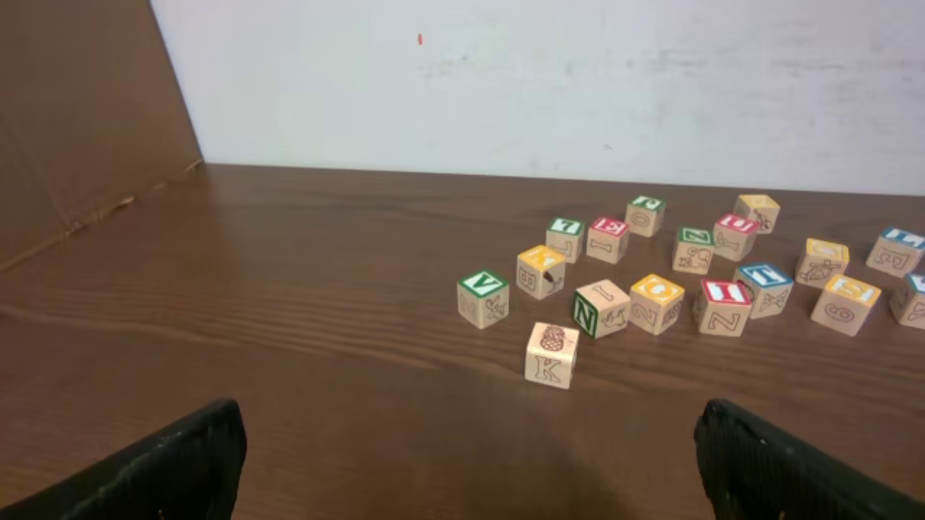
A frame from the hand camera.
### Compute the lateral displacement of the pale block at <601, 302> from the center of the fingertips.
9.9 centimetres to the right.

### How far is the pale block at <601, 302> beyond where the jaws currently end, along the gripper axis?
About 22.3 centimetres.

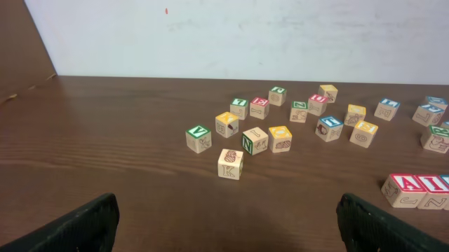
### Compute the lateral displacement of the red-edged block at <436, 199> from the center of the fingertips.
24.7 centimetres to the right.

### How far is the wooden block at <231, 157> beyond where the jaws currently end, along the gripper axis?
About 19.2 centimetres.

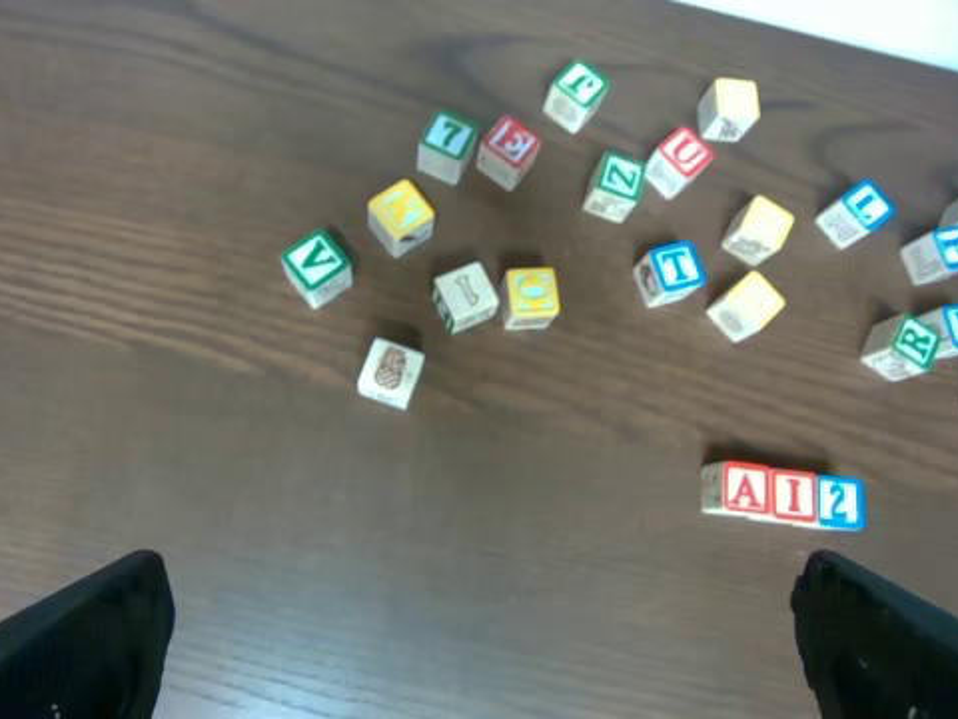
### Compute the lateral displacement of the red-edged block at <795, 486> from the center of the fingertips.
19.0 centimetres to the right.

### How far is the yellow block at <400, 208> beyond where the jaws currently end, along the gripper axis?
About 32.5 centimetres.

